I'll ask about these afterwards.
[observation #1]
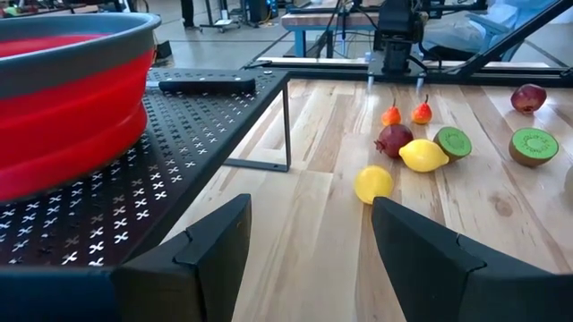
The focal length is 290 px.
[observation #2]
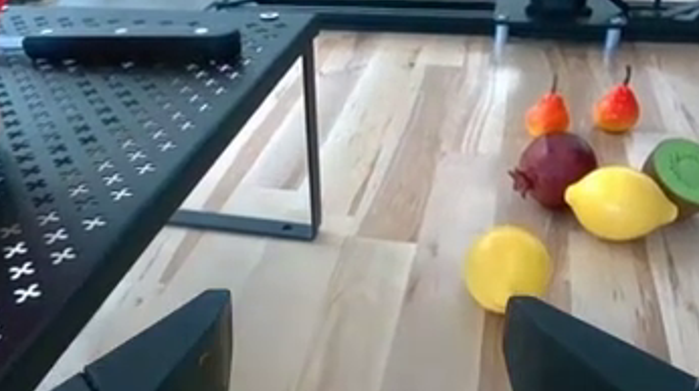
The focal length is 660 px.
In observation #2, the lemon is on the right.
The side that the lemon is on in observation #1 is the right.
